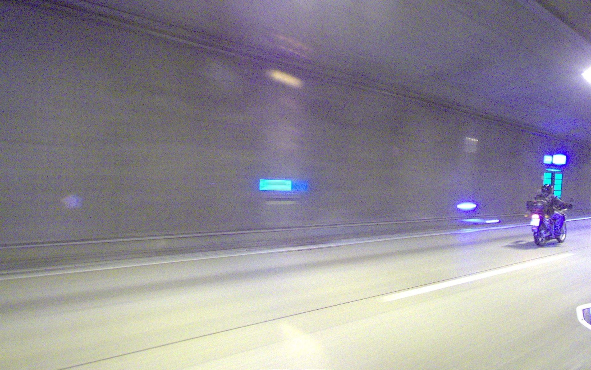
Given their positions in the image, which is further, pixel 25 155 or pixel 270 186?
pixel 270 186

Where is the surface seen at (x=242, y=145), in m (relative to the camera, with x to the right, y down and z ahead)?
(-1.54, -1.14, 8.49)

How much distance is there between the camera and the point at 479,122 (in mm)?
15010

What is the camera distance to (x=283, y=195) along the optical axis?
29.9ft

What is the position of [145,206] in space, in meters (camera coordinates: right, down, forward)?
(-3.66, 0.45, 7.28)

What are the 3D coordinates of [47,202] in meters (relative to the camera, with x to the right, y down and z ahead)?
(-5.19, 0.31, 6.29)

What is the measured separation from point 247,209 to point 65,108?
4693 mm

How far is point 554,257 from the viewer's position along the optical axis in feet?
22.6

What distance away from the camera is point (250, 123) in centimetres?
854

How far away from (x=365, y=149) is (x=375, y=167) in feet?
2.73

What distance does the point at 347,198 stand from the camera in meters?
10.6

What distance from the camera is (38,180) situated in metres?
6.21

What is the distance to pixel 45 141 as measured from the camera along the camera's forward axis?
6204mm

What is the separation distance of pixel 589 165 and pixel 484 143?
1707cm

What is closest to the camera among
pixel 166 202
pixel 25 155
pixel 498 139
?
pixel 25 155

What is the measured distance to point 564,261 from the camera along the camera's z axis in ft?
21.2

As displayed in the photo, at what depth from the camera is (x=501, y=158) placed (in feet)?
53.3

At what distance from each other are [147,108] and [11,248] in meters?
3.81

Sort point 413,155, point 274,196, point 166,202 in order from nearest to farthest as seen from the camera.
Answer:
point 166,202
point 274,196
point 413,155

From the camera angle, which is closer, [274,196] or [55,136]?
[55,136]

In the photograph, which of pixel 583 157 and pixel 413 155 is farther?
pixel 583 157

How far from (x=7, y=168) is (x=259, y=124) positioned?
556cm

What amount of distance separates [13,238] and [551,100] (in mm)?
18734
